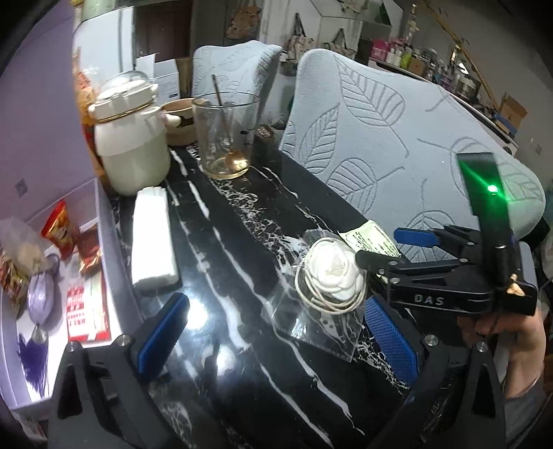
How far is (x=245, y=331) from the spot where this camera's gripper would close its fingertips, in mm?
62

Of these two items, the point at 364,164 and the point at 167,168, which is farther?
the point at 364,164

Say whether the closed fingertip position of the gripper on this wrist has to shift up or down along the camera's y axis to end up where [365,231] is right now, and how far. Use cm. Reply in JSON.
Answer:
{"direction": "up", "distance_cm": 3.6}

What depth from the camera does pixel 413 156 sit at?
0.801 feet

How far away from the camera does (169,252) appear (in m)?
0.18

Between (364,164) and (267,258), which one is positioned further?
(364,164)

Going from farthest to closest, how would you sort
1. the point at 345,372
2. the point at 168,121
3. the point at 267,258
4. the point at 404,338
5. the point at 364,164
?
the point at 364,164 → the point at 168,121 → the point at 267,258 → the point at 345,372 → the point at 404,338

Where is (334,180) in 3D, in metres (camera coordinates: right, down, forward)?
(0.099, -0.089, 0.340)

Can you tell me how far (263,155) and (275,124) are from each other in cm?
177.4

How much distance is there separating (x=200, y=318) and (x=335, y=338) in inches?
4.64

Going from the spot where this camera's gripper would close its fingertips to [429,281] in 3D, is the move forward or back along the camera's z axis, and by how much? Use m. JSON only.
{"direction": "back", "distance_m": 0.019}

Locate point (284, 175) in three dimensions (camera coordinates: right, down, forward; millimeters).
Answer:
(14, -87, 310)

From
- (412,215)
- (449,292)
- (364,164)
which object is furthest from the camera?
(364,164)

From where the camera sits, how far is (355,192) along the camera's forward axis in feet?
1.05

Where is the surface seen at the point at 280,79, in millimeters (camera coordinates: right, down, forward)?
(49, -1401, 1561)

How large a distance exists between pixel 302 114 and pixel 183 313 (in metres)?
0.35

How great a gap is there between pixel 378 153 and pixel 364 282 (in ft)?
0.66

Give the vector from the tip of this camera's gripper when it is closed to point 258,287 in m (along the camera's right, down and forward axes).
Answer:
(-0.015, 0.015, 0.060)

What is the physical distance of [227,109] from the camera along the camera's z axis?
204mm

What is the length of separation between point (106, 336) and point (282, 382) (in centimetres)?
15.9

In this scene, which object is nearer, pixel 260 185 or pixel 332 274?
pixel 332 274

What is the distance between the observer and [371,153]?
28.6 cm

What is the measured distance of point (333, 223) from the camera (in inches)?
10.05

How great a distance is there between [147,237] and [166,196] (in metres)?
0.07

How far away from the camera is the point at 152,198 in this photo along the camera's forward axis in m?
0.22

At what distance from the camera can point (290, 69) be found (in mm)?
1495

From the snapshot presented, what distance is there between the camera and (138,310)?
5.90 inches
